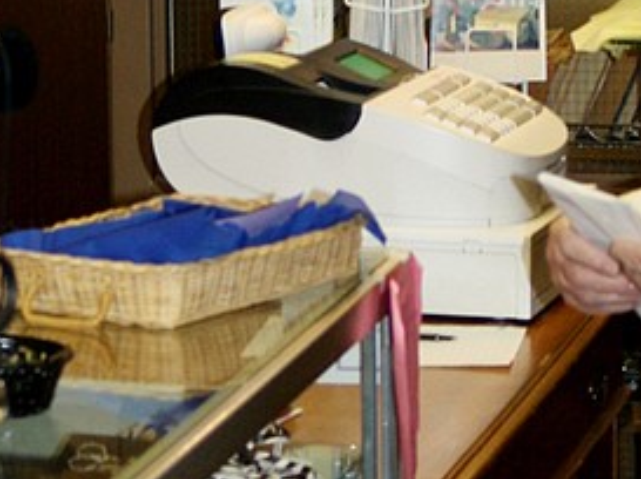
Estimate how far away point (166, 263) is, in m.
2.172
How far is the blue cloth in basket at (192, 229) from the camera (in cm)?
229.7
